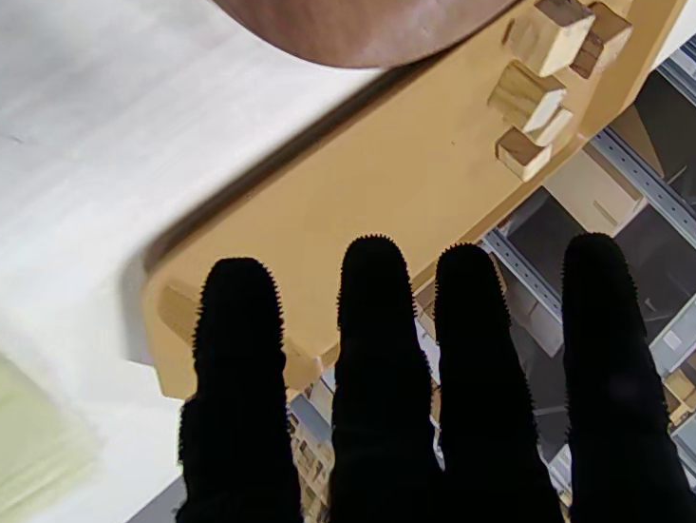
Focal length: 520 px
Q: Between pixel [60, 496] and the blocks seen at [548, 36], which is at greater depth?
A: pixel [60, 496]
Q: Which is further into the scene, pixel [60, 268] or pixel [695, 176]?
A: pixel [695, 176]
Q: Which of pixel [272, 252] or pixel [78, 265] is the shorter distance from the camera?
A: pixel [78, 265]
